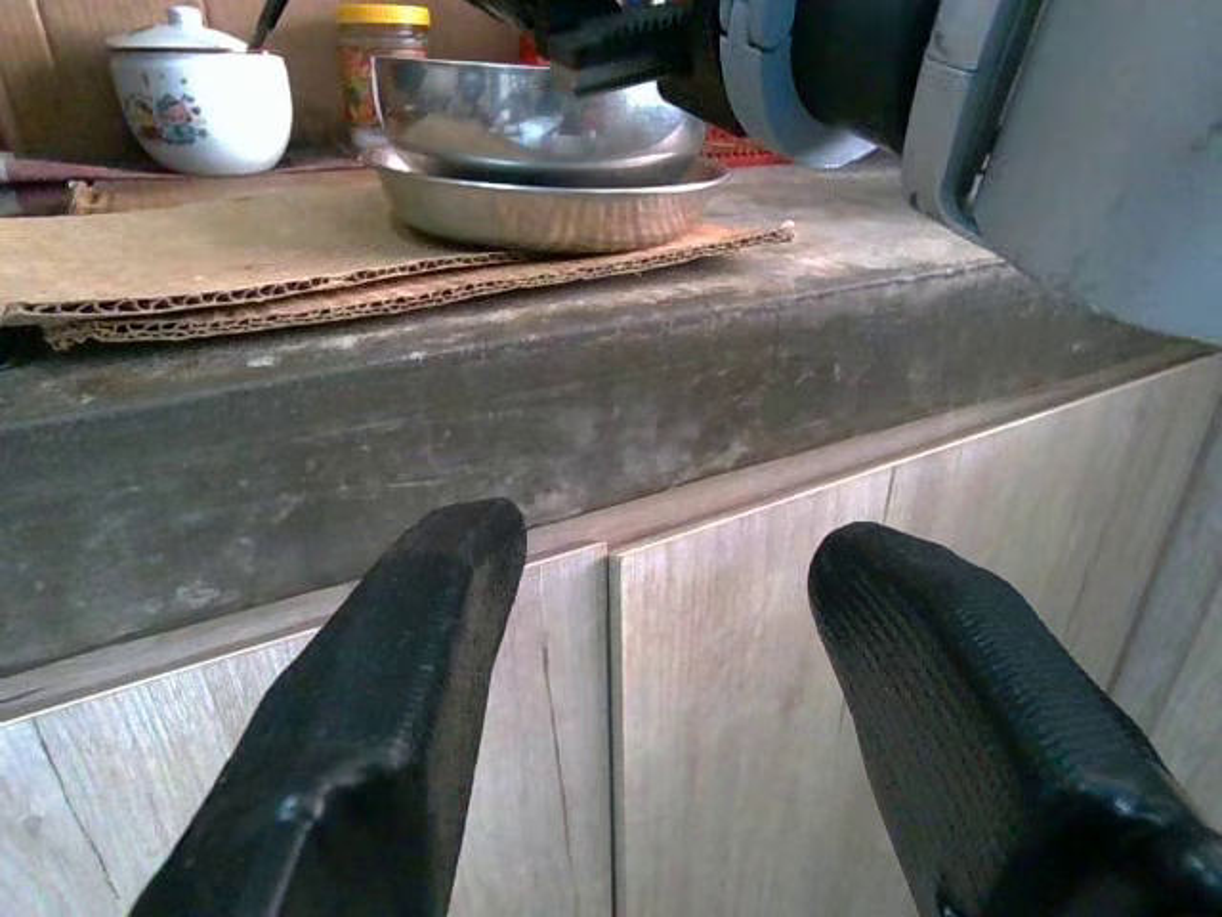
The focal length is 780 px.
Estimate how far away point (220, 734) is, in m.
0.26
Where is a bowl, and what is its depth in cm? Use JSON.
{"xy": [485, 123], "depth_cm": 28.9}
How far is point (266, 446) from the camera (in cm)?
22.8
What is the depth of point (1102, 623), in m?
0.59
